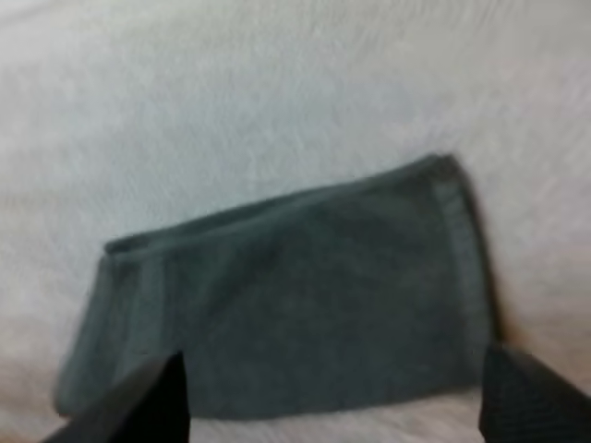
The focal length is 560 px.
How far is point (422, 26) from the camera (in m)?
0.383
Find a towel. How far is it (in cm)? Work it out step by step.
Pixel: (295, 295)
Edges: (244, 206), (289, 416)
Apparent size = √((289 - 244)² + (416 - 206)²) = 215 px
Real size ≈ 14.6 cm
Depth = focal length × real size / apparent size = 560 × 14.6 / 215 = 38.0 cm
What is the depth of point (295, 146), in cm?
40.0
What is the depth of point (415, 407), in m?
0.322
